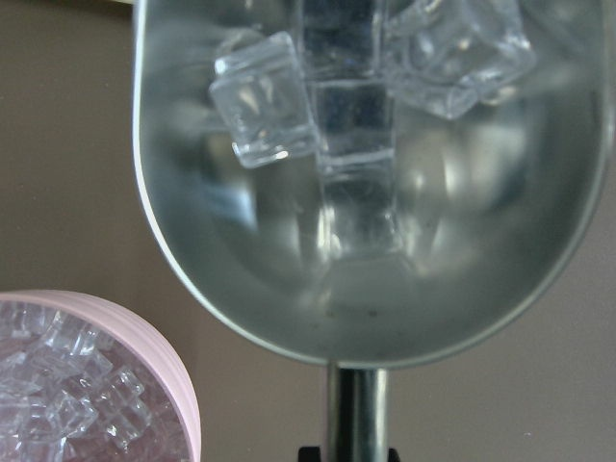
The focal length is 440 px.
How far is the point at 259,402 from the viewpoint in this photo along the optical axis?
338mm

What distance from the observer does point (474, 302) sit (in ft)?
0.566

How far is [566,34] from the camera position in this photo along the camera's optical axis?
7.87 inches

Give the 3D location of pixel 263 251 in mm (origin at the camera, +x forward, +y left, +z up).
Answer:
(178, 18, -9)

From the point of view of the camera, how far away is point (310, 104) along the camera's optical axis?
0.559 ft

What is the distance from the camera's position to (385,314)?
0.538 feet

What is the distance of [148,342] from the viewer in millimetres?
253

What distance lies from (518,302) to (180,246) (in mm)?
139

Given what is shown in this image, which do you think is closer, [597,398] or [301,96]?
[301,96]

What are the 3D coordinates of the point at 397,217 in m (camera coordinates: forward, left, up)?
(0.174, -0.035, 0.005)

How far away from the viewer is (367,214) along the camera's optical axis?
0.565 ft

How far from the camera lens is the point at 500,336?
0.328m

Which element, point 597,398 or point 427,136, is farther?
point 597,398

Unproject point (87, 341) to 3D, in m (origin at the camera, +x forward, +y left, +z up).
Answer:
(0.270, 0.135, -0.068)

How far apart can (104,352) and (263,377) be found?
0.376 ft

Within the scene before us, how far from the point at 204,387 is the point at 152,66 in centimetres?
24.4

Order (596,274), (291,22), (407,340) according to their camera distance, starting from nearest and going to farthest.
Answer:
(407,340)
(291,22)
(596,274)

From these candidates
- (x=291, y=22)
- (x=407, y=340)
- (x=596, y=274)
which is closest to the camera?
(x=407, y=340)

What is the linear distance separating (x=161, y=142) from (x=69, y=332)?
159 mm

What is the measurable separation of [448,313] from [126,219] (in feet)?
0.804

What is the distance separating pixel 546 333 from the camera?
12.87 inches

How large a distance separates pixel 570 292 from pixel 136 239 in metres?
0.318

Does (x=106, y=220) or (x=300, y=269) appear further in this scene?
(x=106, y=220)
